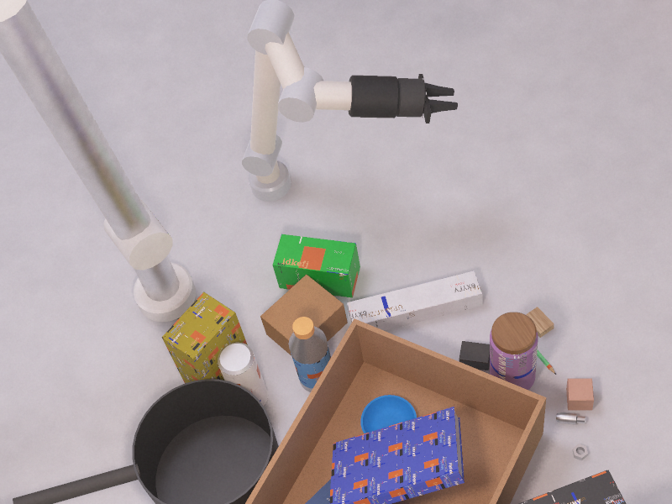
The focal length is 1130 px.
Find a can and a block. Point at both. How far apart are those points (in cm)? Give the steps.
Can: at (242, 370), depth ≈ 161.9 cm
Block: at (541, 322), depth ≈ 174.1 cm
Offset in the image plane ≈ 45.3 cm
Depth offset = 174.1 - 161.9 = 12.2 cm
Total distance = sqrt(offset in the image plane^2 + depth offset^2) = sqrt(45.3^2 + 12.2^2) = 46.9 cm
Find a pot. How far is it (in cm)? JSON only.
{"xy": [189, 449], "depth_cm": 170.2}
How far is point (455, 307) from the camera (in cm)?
177.0
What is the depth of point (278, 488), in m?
1.598
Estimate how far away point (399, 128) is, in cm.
200.0
